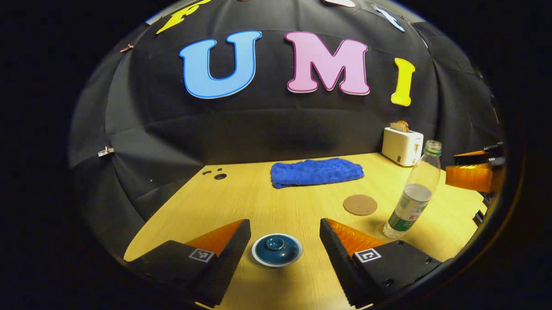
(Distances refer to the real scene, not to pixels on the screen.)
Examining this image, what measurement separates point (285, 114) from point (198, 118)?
14.12 inches

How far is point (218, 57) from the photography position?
404 mm

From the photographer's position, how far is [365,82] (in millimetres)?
464

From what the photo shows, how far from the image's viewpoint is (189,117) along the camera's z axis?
1.709ft

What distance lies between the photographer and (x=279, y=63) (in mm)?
440

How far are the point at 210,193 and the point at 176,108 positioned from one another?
42.4 centimetres

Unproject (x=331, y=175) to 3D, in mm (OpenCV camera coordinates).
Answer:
(191, 81, 475)

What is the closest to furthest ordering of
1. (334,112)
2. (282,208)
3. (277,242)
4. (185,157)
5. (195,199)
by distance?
(277,242)
(282,208)
(195,199)
(334,112)
(185,157)

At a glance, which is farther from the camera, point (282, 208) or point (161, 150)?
point (161, 150)

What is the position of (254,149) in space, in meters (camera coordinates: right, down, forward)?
(-0.096, -0.026, 0.632)

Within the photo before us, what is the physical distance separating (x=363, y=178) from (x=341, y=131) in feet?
0.831

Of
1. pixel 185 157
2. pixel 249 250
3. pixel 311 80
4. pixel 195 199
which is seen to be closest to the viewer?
pixel 249 250

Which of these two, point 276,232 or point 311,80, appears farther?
point 311,80

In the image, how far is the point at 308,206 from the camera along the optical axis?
36.0cm

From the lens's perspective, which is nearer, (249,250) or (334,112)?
(249,250)

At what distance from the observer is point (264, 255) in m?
0.181

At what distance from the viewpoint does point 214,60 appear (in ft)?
1.336

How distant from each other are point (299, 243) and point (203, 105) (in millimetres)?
594

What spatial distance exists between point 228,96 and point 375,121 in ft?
2.167

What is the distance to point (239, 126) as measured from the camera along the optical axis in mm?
567

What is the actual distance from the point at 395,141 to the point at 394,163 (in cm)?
12.3

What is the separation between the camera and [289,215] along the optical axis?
33.4 cm

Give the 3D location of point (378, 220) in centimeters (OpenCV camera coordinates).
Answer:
(24.7, 17.9, 25.5)
